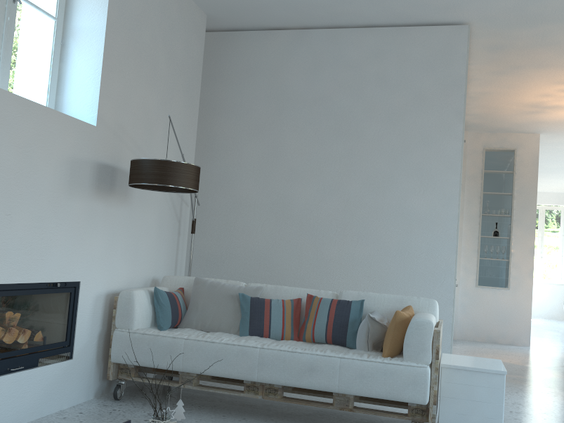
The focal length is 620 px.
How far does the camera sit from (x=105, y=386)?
4385mm

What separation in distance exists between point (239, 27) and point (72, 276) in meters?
3.14

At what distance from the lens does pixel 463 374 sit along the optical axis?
3.76m

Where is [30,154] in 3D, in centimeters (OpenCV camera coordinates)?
(-141, -32, 349)

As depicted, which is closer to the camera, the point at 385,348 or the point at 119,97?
the point at 385,348

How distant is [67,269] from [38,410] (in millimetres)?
844

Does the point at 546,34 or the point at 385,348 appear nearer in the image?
the point at 385,348

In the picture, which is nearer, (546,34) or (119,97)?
(119,97)

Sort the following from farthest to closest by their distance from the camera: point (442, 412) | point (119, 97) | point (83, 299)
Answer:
point (119, 97), point (83, 299), point (442, 412)

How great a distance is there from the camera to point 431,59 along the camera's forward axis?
550cm

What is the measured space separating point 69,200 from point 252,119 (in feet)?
7.96

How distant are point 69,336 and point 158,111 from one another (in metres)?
1.90

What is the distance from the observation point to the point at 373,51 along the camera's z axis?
5653 millimetres

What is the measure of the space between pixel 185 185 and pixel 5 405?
165cm

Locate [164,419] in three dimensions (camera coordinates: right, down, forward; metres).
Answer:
(-0.46, 0.81, 2.42)

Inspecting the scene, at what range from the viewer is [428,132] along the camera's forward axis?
215 inches

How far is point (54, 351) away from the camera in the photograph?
3811 mm

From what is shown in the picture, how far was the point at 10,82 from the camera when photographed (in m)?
3.76

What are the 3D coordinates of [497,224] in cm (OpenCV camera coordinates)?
(331, 20, 958)

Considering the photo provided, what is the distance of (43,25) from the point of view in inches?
159

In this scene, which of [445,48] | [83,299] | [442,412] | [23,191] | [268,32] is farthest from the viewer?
[268,32]

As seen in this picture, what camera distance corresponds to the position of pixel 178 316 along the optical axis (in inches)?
179

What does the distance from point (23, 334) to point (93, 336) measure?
70 centimetres
